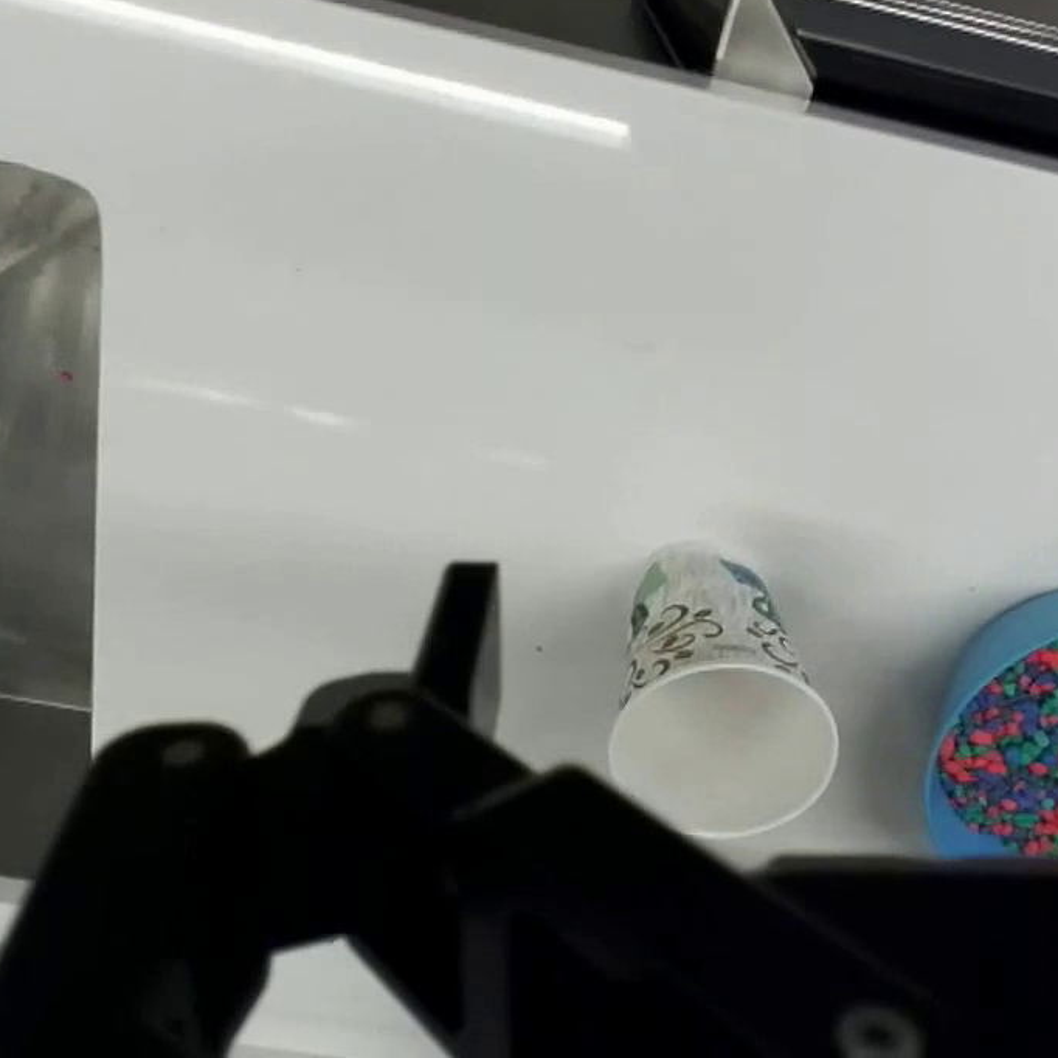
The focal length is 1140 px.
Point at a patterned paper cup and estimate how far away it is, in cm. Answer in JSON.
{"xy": [728, 746], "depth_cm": 47.9}
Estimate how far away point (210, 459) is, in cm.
50.3
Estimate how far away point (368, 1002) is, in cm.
67.4
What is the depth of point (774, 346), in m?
0.48
